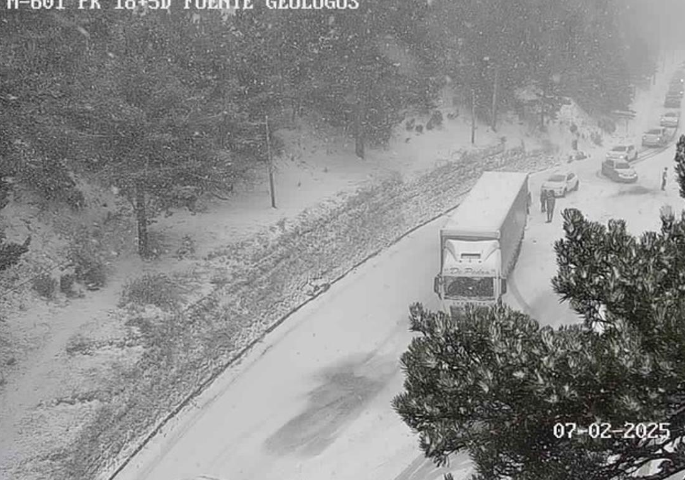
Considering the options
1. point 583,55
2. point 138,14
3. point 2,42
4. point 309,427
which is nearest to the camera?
point 309,427

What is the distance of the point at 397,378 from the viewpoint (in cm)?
2253

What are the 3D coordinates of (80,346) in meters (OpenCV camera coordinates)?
(-7.25, 2.95, 22.19)

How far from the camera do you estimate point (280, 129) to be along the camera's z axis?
136 ft

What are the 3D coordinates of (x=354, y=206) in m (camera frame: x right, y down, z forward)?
(0.56, -1.55, 36.88)

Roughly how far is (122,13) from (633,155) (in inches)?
1258

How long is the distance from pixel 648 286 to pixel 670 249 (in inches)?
29.2

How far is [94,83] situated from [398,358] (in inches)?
520

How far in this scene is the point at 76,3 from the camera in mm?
30723

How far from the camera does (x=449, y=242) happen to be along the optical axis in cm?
2493

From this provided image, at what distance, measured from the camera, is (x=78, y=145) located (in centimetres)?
2669

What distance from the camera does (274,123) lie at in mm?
36033

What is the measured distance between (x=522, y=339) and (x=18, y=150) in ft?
77.0

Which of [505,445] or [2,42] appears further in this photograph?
[2,42]

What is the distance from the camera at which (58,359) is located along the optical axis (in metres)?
21.5

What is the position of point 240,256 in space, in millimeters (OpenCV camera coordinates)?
(-3793, 599, 29928)

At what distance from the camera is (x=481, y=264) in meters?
24.2

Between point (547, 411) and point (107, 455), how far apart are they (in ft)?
45.7

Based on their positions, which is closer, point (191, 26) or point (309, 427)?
point (309, 427)

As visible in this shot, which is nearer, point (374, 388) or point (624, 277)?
point (624, 277)

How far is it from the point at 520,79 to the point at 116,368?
39.8 m

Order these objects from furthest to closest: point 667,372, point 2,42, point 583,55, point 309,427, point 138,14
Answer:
1. point 583,55
2. point 138,14
3. point 2,42
4. point 309,427
5. point 667,372

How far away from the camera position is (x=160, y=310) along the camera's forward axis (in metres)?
25.0
